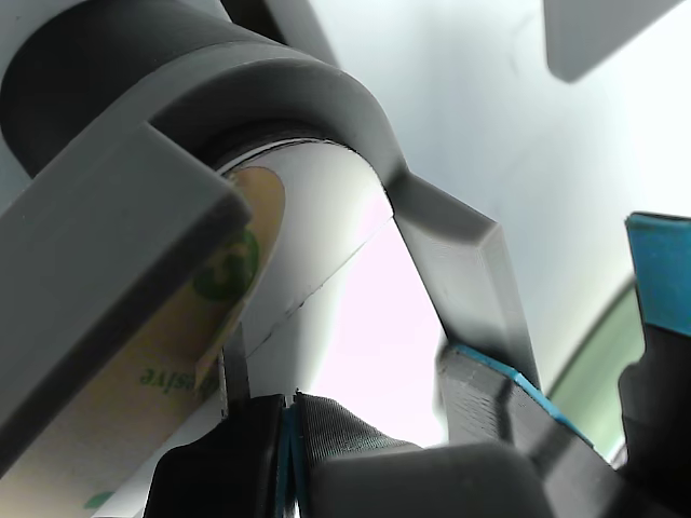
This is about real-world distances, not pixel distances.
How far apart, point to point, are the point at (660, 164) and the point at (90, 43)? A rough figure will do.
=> 44 centimeters
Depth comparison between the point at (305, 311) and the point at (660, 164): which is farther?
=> The point at (660, 164)
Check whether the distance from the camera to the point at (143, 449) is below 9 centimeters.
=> No
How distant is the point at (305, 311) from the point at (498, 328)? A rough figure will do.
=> 4 centimeters
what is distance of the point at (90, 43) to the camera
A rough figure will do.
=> 12 centimeters
